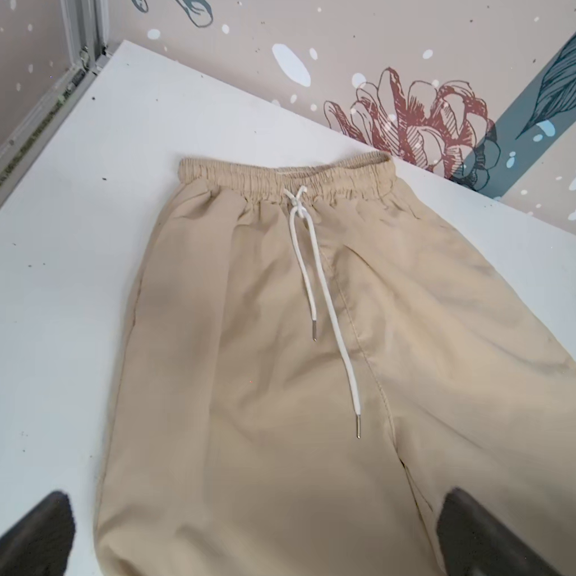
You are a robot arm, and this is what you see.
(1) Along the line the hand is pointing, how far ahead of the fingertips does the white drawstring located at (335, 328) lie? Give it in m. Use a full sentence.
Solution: Moving straight along its axis, the tool tip reaches the level of the white drawstring located at (335, 328) after 0.278 m.
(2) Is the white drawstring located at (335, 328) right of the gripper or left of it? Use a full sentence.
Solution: Measured against the claw, the white drawstring located at (335, 328) lies right.
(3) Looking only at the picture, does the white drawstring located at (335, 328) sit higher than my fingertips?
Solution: Yes.
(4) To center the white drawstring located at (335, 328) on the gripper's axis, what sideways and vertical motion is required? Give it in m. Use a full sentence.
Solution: The alignment correction needed for the white drawstring located at (335, 328) in gripper coordinates is 0.089 m right and 0.123 m down.
